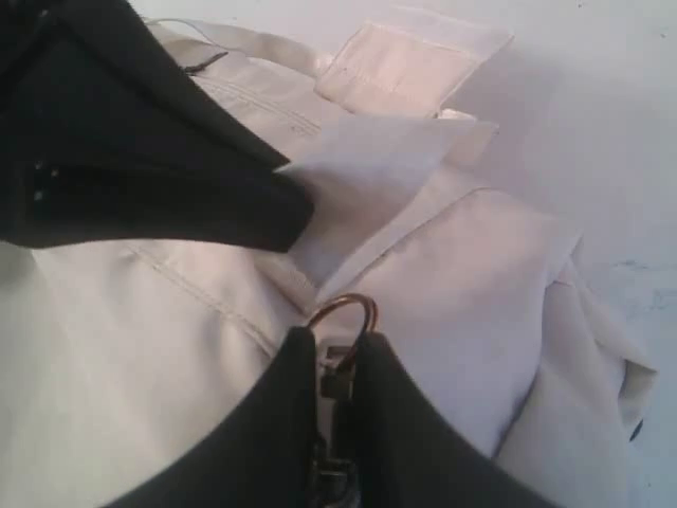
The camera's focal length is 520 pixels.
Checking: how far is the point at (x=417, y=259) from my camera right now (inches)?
7.4
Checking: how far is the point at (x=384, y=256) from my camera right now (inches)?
7.3
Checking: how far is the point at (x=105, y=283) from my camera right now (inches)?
9.3
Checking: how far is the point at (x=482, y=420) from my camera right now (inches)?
6.8
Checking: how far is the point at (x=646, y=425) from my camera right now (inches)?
10.3
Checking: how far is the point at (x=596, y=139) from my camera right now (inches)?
11.7
